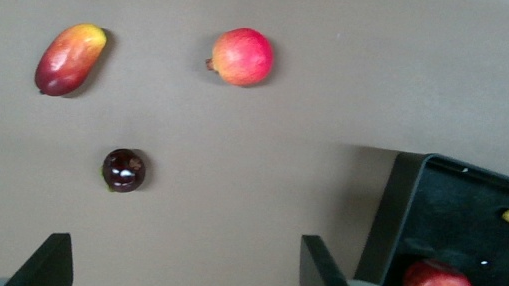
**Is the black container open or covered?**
It is open at the top.

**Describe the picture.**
A gripper is above a grey surface with a mango, a pomegranate and a dark round fruit on it, next to a black tray holding a red fruit and part of something yellow.

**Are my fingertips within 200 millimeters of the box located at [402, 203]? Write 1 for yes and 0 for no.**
0

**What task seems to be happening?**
The gripper seems to be moving fruit between the table and the tray.

